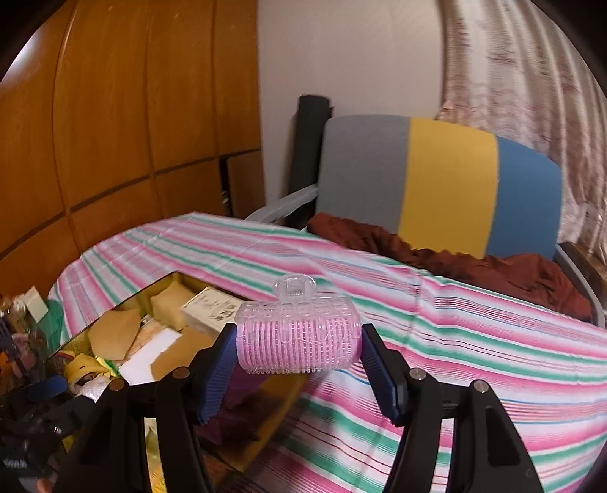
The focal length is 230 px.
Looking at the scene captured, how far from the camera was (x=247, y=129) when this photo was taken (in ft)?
3.819

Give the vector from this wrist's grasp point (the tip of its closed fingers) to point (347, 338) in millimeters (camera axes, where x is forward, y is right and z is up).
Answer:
(-22, 23, 1)

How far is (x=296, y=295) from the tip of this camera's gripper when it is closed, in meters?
0.019

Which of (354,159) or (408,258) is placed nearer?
(408,258)

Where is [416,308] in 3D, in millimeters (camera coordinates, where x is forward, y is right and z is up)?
(307, 174, -64)

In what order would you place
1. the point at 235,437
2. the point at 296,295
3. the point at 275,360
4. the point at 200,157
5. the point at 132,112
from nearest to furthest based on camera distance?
the point at 275,360 → the point at 296,295 → the point at 235,437 → the point at 132,112 → the point at 200,157

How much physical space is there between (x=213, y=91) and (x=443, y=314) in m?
1.262

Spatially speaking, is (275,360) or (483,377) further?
(483,377)

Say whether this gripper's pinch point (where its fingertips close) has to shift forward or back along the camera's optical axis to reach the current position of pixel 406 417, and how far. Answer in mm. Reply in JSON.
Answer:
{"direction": "back", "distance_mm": 69}

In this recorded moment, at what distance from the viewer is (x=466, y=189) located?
2.215ft

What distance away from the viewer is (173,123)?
0.759m

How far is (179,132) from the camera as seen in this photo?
80.2 cm

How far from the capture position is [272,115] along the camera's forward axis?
1200mm

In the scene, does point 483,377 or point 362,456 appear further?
point 483,377

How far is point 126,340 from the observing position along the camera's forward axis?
0.699ft

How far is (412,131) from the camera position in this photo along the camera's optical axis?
28.72 inches

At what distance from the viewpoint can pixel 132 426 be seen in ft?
0.157

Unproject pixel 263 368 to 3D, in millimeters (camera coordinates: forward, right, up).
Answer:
(111, -18, -53)

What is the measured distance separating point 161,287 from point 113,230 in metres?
0.618

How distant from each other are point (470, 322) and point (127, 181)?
1067mm

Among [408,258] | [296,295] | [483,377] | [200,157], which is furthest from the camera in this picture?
[200,157]

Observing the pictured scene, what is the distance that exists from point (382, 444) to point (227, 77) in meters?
1.436

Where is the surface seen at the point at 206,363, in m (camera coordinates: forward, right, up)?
(0.080, -0.036, -0.038)

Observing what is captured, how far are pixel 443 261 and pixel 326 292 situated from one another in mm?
247

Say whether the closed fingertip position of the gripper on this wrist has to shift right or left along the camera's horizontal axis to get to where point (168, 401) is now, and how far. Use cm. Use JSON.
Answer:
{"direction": "left", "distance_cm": 4.3}

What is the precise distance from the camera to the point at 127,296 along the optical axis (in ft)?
1.186

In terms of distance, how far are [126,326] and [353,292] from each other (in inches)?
12.65
